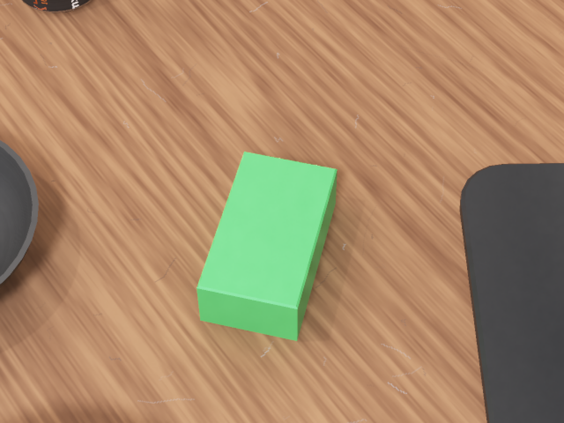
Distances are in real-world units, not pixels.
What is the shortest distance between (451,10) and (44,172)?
0.259 metres

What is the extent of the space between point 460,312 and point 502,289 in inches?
0.92

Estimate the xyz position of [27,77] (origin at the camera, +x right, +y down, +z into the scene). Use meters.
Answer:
(-0.145, -0.077, 0.680)

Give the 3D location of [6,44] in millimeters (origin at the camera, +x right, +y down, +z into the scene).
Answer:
(-161, -97, 695)

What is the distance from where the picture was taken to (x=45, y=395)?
55.8 centimetres

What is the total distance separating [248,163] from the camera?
0.602 metres

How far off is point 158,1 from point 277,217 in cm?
20.0

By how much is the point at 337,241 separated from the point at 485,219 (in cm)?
7.6

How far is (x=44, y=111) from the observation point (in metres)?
0.664

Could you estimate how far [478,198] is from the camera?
2.013 feet

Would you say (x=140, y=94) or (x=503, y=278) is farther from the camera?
(x=140, y=94)

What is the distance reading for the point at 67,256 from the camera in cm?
60.5

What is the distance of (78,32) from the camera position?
0.701 meters

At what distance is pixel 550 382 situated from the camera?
550 mm

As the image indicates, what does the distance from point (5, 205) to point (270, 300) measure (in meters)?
0.152

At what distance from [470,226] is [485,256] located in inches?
0.78

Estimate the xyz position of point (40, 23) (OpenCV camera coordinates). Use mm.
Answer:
(-143, -111, 706)

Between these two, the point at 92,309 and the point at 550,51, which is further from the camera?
the point at 550,51

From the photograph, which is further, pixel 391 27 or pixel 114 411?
pixel 391 27

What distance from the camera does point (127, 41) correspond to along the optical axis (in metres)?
0.696

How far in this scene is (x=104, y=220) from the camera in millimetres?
619
